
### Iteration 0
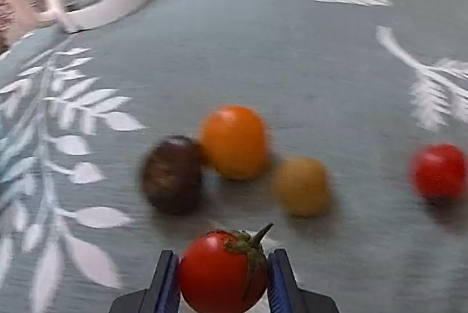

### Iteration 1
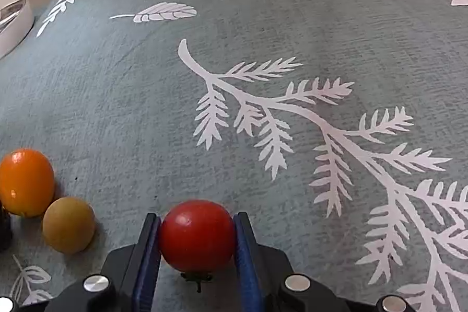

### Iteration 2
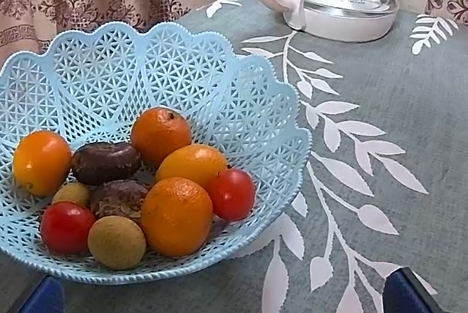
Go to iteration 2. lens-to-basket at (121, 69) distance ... 30.3 cm
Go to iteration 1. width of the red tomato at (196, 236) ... 2.8 cm
